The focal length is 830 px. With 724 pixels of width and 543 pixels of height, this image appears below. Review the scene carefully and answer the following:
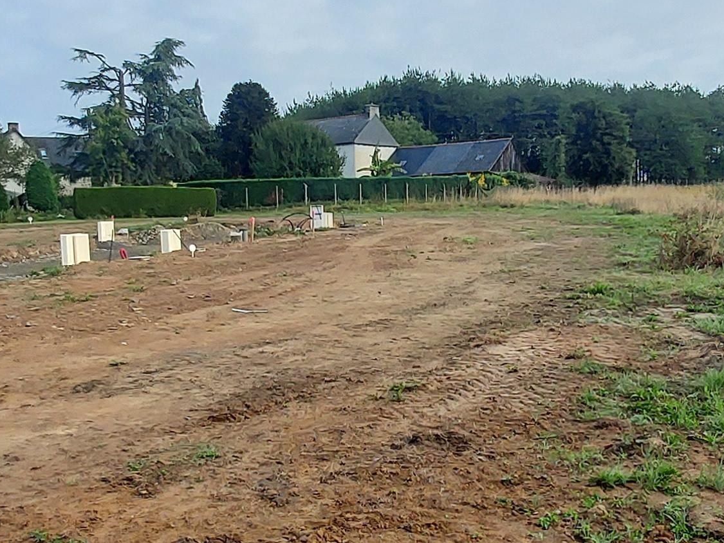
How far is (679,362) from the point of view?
6.72 meters

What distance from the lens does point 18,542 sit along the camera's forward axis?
3762mm

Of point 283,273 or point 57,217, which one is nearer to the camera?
point 283,273

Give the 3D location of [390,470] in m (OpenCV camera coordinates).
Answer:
(0.15, 1.10, 4.56)

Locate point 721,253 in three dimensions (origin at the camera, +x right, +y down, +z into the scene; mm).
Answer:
(5422, -273, 12622)

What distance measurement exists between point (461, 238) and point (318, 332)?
12662 millimetres

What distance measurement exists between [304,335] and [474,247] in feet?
34.2

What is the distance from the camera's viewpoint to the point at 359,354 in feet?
25.3

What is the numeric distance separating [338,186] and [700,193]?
758 inches

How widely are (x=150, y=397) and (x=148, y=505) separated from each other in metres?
2.30

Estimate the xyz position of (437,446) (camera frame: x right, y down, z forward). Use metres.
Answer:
(0.44, 1.05, 4.94)

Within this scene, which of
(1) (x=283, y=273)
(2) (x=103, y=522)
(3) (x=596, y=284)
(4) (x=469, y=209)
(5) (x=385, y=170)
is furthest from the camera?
(5) (x=385, y=170)

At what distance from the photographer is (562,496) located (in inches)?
160

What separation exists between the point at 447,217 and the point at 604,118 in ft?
95.4

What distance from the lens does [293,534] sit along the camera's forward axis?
375 cm

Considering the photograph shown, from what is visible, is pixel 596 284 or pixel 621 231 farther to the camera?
pixel 621 231

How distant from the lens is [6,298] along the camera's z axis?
11.9m

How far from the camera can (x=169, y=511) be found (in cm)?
408

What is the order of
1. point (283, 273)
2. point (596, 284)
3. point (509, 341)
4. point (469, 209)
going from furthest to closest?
point (469, 209) → point (283, 273) → point (596, 284) → point (509, 341)

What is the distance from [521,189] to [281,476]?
45925 millimetres

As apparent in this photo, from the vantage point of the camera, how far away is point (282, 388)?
6.52 metres

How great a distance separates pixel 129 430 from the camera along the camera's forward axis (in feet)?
18.2

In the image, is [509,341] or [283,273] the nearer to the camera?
[509,341]
